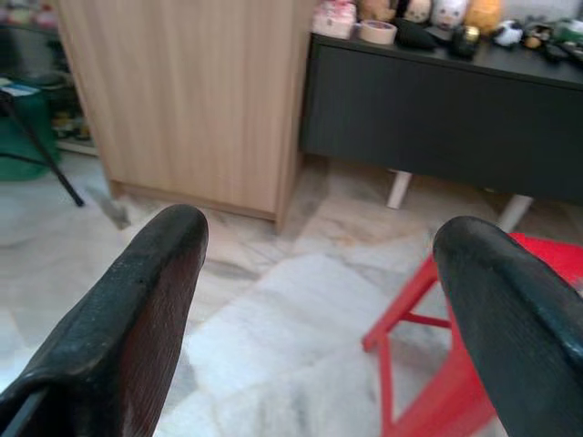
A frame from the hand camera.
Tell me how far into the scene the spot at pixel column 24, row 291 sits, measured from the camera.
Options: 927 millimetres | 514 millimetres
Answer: 927 millimetres
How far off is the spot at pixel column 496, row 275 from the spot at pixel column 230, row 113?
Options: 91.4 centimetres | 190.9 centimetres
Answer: 91.4 centimetres
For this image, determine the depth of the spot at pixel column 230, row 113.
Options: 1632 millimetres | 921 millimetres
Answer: 921 millimetres
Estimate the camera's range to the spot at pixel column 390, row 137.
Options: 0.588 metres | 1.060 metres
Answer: 1.060 metres
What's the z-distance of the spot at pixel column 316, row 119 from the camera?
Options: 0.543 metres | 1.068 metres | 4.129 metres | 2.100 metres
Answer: 1.068 metres
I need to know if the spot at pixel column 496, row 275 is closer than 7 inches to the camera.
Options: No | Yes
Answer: Yes
